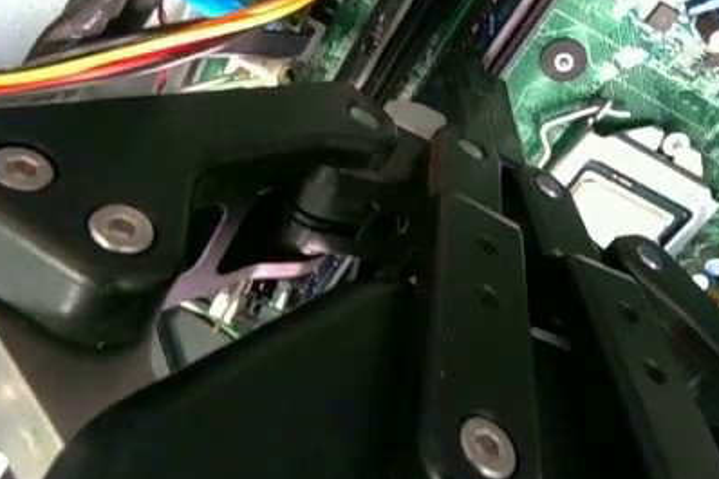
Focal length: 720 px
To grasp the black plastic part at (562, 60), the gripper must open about 0.012 m.
